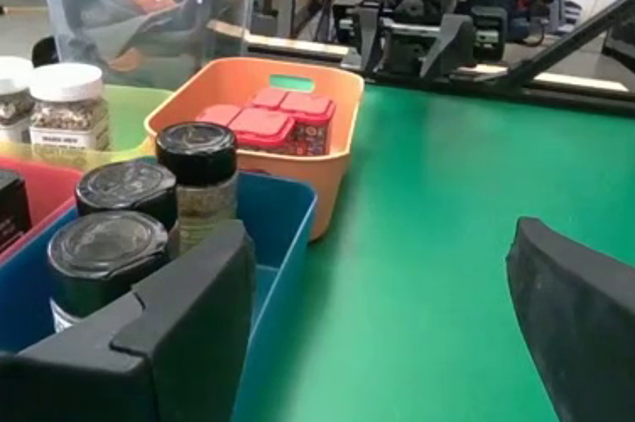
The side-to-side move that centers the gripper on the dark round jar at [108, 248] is 0.092 metres to the left.
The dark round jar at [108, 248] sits 0.203 metres from the camera.
